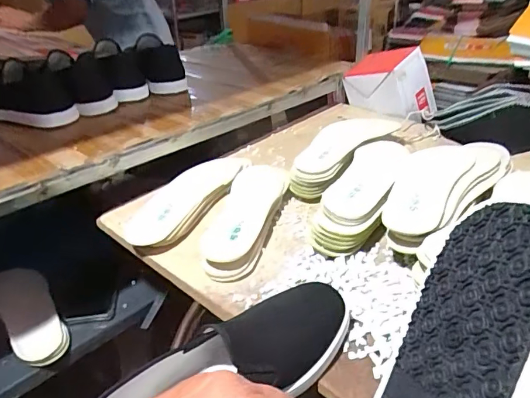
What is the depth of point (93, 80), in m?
0.847
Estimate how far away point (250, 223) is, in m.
0.603
